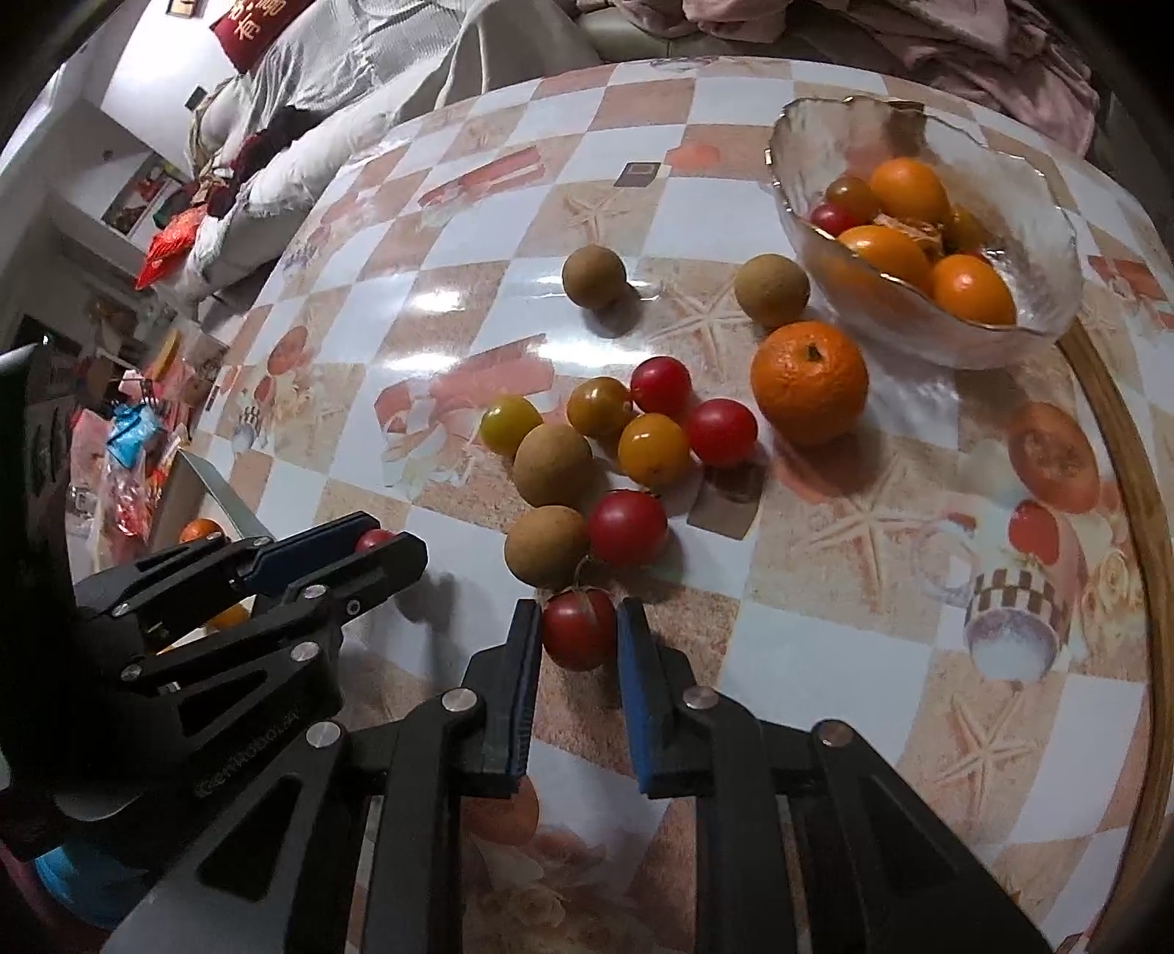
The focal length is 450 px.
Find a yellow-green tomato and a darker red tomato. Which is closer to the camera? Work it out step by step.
Yellow-green tomato: pixel (511, 424), depth ≈ 15.0 cm
Darker red tomato: pixel (579, 637), depth ≈ 11.5 cm
Depths: 11.5 < 15.0
Closer: darker red tomato
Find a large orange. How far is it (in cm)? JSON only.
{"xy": [809, 382], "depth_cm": 10.6}
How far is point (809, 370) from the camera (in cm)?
10.6
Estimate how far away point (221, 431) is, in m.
0.28
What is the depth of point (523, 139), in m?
0.24
